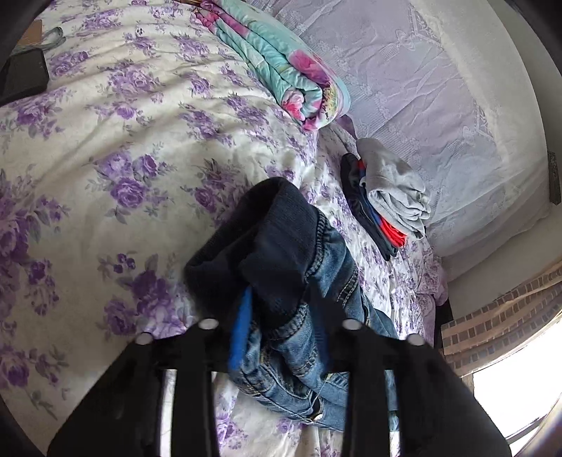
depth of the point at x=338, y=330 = 7 centimeters
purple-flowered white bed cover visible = Y
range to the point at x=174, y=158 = 13 centimeters
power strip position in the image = no power strip visible
